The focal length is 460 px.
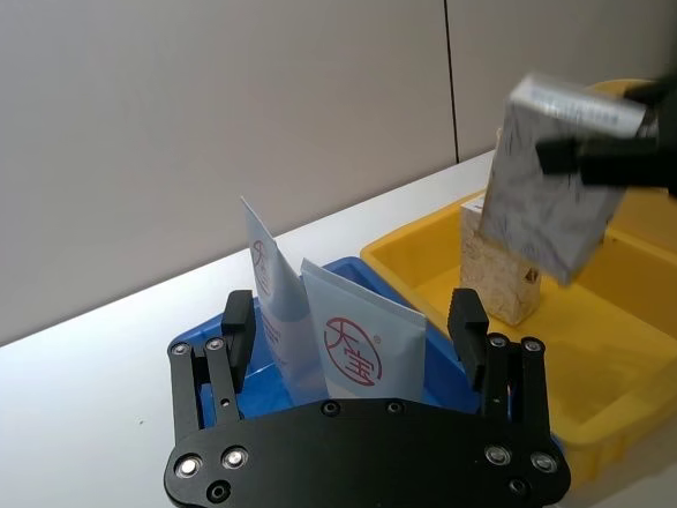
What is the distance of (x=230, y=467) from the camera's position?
10.5 centimetres

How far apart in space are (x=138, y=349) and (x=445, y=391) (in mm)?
308

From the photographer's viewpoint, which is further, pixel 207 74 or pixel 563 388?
pixel 207 74

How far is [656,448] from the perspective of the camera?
0.30 meters

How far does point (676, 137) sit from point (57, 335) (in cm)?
54.7

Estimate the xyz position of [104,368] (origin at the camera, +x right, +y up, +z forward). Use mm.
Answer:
(-229, -112, 441)

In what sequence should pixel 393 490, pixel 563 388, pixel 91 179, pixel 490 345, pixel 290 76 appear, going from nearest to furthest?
pixel 393 490, pixel 490 345, pixel 563 388, pixel 91 179, pixel 290 76

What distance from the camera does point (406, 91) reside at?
60.8 centimetres

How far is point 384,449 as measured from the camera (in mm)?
107

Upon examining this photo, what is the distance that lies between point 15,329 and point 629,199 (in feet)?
1.95

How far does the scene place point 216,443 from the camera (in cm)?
11.0

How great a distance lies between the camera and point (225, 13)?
1.501 feet

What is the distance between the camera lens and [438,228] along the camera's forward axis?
0.45m

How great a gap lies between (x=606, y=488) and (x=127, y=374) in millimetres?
401

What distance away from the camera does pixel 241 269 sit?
0.54 meters

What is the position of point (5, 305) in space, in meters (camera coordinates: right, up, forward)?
(-0.347, -0.053, 0.465)

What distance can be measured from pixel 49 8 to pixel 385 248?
0.36m

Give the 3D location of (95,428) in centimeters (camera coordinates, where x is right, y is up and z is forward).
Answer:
(-21.2, -15.2, 39.1)

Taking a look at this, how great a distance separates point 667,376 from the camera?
0.856 feet

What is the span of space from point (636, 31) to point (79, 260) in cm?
84.4

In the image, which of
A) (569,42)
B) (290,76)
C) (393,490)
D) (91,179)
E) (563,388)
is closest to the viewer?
(393,490)

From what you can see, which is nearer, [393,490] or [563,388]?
[393,490]

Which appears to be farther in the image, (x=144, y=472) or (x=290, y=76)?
(x=290, y=76)
